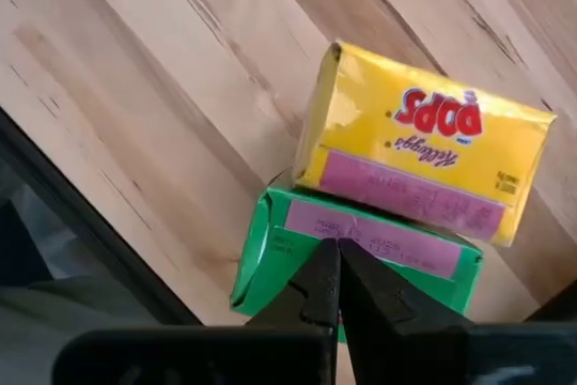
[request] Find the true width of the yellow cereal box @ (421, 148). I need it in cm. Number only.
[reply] 4.1
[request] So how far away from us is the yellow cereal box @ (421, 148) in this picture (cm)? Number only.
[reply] 10.0
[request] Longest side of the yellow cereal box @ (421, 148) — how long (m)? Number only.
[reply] 0.070
